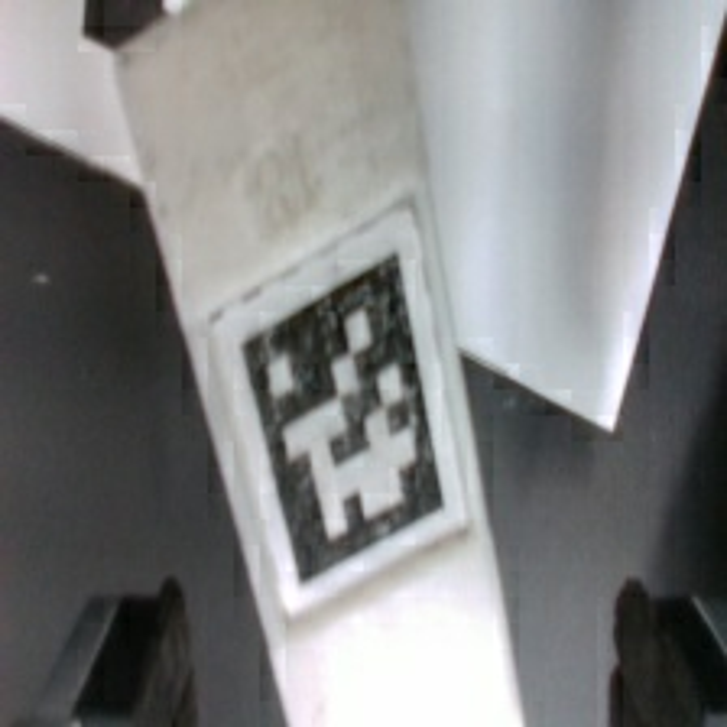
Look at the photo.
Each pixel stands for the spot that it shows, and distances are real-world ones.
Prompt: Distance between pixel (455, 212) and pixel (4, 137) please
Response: approximately 77 millimeters

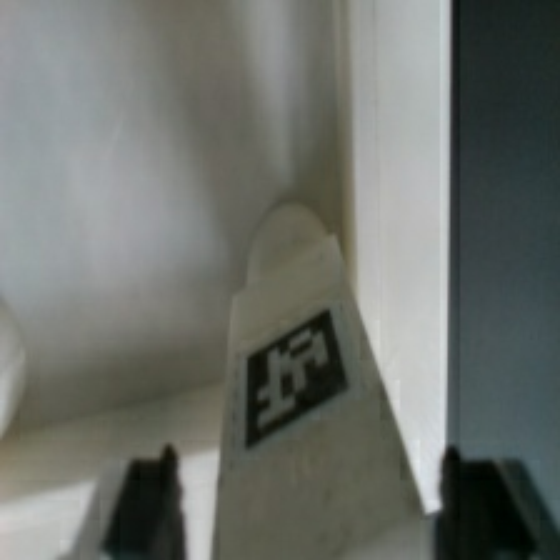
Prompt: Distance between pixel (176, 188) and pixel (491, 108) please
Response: approximately 113 millimeters

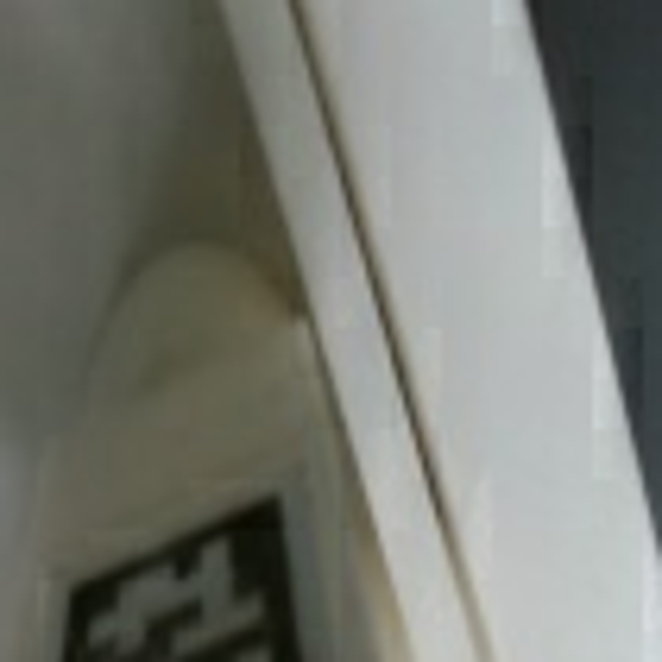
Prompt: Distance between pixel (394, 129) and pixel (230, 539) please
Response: approximately 35 millimeters

